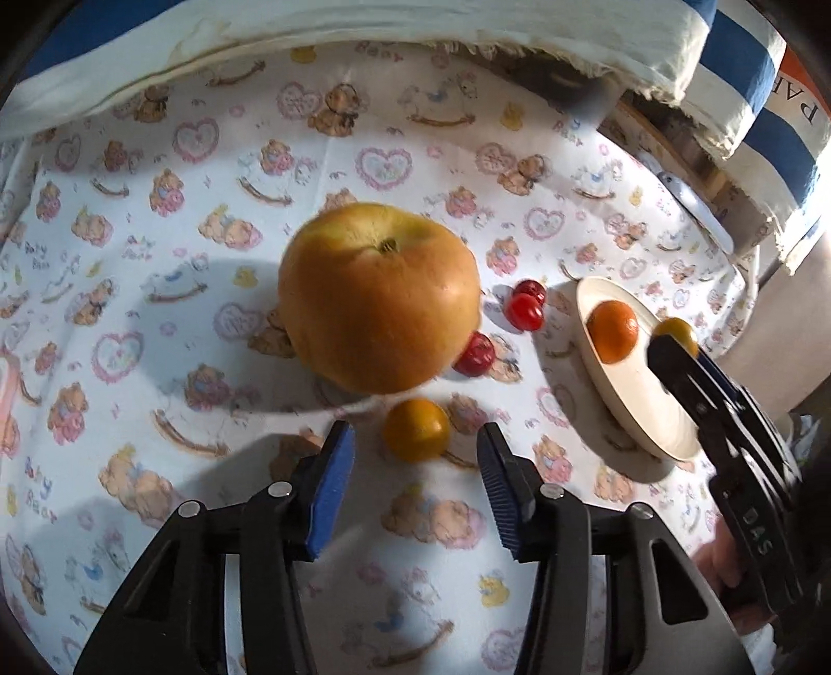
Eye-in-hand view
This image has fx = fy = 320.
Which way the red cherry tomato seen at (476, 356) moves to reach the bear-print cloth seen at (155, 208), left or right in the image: left.
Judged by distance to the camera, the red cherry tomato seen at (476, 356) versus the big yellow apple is farther.
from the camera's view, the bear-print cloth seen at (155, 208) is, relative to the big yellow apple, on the left.
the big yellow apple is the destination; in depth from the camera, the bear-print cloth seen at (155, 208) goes closer
